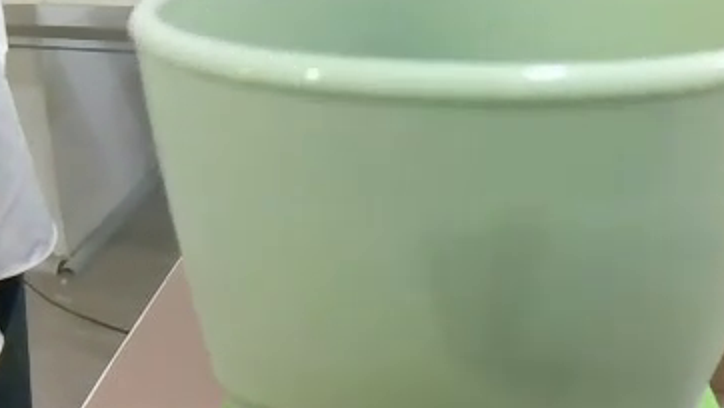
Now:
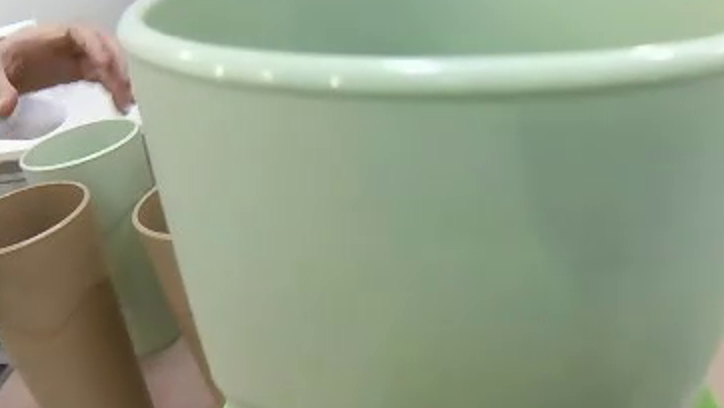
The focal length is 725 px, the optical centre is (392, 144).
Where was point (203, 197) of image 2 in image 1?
on the gripper
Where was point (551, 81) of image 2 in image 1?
moved
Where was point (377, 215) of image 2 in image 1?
moved
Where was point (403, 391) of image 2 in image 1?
moved
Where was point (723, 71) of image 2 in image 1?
on the gripper
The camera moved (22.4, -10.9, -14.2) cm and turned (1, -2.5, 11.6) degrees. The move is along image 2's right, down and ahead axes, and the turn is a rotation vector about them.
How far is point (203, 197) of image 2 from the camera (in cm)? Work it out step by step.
Match in image 1: it moves with the camera, so can't triangulate
Depth by eye: about 6.5 cm
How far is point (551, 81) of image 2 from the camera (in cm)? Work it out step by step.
Match in image 1: it moved, so can't triangulate
Depth by eye: about 5.1 cm
